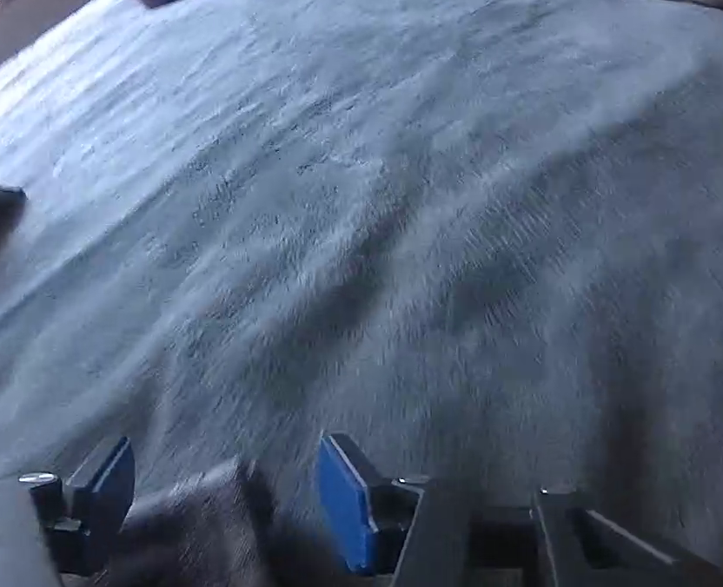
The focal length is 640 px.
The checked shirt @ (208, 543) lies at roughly 14.9 cm from the camera.
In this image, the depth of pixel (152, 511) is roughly 16.1 cm.
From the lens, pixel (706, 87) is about 22.4 cm away.
